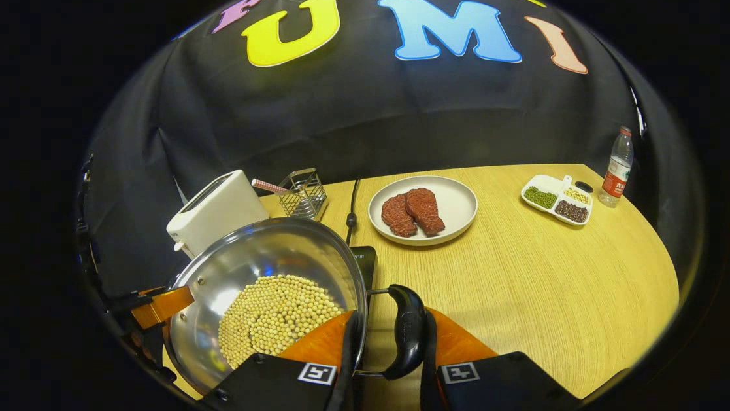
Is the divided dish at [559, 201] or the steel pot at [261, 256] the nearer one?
The steel pot.
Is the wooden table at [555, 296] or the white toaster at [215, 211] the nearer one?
The wooden table.
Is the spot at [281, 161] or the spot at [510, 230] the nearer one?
The spot at [510, 230].
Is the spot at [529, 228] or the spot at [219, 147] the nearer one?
The spot at [529, 228].
